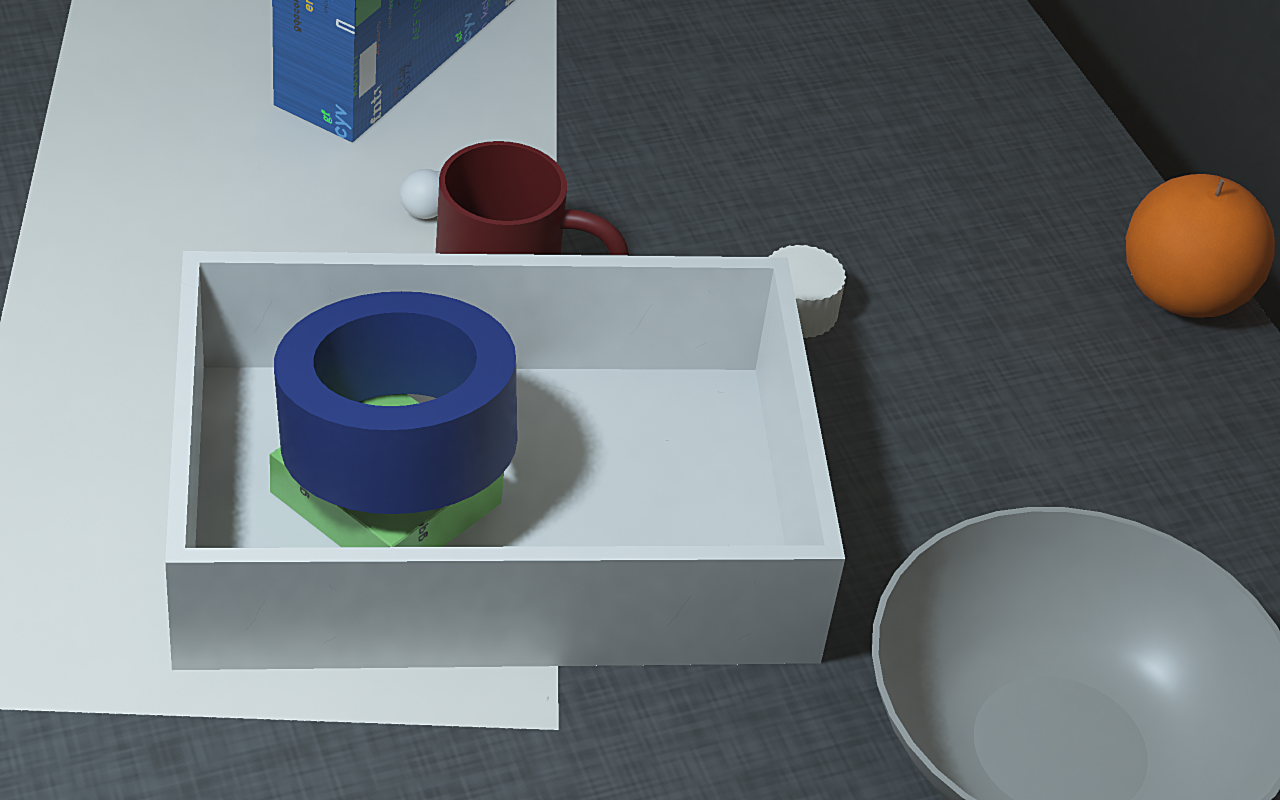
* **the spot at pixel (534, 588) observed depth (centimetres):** 111.7
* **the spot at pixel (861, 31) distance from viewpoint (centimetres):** 152.5
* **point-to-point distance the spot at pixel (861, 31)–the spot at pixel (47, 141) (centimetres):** 49.1
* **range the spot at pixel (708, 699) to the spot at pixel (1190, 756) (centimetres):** 22.2
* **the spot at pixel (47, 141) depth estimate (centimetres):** 138.2
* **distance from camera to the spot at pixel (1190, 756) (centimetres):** 114.3
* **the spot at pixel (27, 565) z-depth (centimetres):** 117.1
